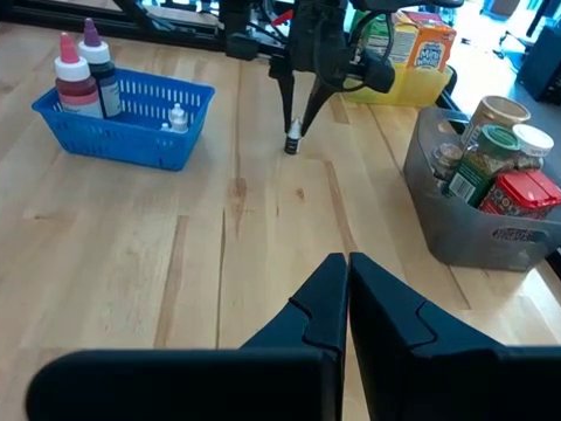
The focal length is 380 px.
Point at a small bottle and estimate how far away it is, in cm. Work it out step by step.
Position in the image: (75, 82)
Edge pixels: (55, 82), (89, 73)
Span in the image = sqrt((89 - 55)**2 + (82 - 73)**2) = 35 px
True span ~ 3.2 cm
Distance from the camera = focal length * true span / span in the image = 380 * 3.2 / 35 = 34.7 cm
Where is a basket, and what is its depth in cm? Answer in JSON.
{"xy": [126, 138], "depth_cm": 38.3}
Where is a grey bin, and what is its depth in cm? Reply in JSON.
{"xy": [482, 240], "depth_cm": 36.4}
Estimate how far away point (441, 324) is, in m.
0.065
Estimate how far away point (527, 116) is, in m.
0.429
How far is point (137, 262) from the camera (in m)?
0.326
